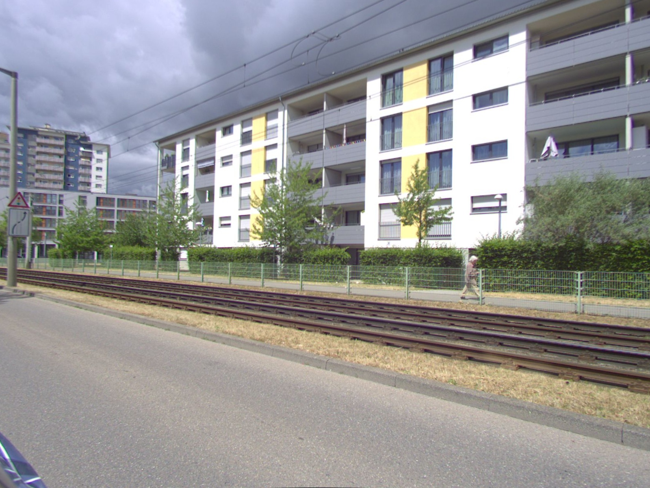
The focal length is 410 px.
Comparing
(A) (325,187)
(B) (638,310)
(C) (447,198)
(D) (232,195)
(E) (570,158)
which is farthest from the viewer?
(D) (232,195)

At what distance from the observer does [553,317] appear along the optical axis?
10292mm

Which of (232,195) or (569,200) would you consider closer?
(569,200)

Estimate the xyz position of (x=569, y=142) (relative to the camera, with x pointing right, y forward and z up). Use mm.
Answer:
(12733, 21261, 5110)

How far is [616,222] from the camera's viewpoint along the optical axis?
539 inches

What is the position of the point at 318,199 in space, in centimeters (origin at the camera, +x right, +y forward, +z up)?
(-41, 2576, 278)

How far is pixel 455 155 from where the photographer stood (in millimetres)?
22668

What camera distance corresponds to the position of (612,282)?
14569mm

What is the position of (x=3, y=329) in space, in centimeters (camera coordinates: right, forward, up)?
(-608, 762, -158)

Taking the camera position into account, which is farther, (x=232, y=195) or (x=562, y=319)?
(x=232, y=195)

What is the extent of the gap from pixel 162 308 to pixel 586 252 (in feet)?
48.5

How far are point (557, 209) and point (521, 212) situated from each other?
16.6 ft

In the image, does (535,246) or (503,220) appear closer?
(535,246)

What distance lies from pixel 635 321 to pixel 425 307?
4.84 metres

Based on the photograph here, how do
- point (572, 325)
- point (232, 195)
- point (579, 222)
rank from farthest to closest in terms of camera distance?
point (232, 195)
point (579, 222)
point (572, 325)

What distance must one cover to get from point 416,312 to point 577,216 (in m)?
7.74

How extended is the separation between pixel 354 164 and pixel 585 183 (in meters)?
14.8

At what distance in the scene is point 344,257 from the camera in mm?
22385

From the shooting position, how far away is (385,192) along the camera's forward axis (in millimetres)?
25876

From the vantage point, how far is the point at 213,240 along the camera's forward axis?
124 ft

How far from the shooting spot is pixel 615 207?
14539 millimetres

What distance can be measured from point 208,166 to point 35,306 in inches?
1185

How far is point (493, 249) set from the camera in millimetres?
16981
